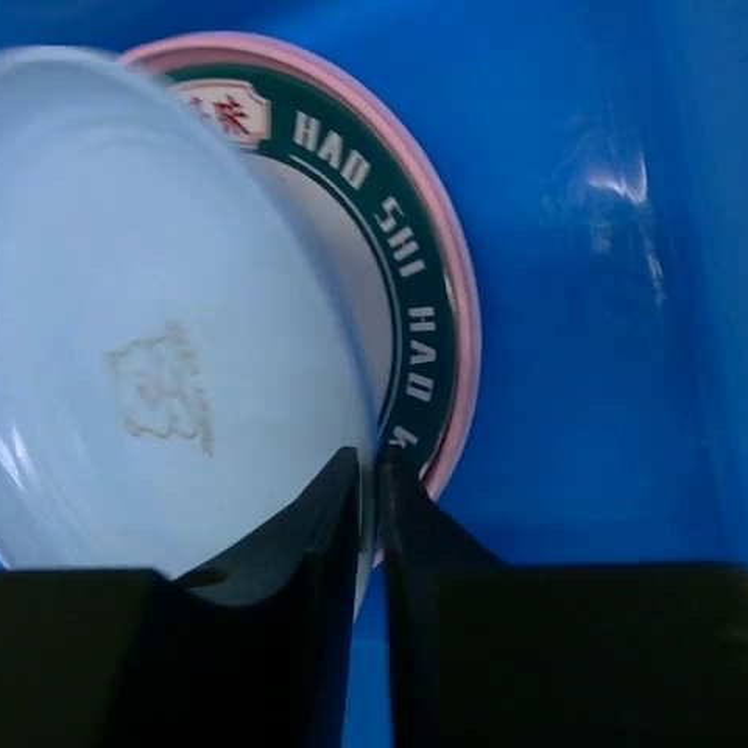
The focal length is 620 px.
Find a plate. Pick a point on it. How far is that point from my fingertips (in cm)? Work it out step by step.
Where the fingertips would meet: at (371, 458), depth ≈ 14.9 cm
Plate: at (349, 164), depth ≈ 18.6 cm
Ahead = object depth - fingertip depth = 18.6 - 14.9 = 3.7 cm
Right of the fingertips ≈ -0.8 cm
Down from the fingertips ≈ -8.4 cm
Total distance = sqrt(ahead^2 + right^2 + down^2) = sqrt(3.7^2 + (-0.8)^2 + (-8.4)^2) = 9.2 cm
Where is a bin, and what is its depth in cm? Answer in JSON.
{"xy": [661, 167], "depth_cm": 17.7}
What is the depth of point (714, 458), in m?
0.19
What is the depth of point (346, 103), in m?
0.18
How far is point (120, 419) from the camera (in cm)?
19.5
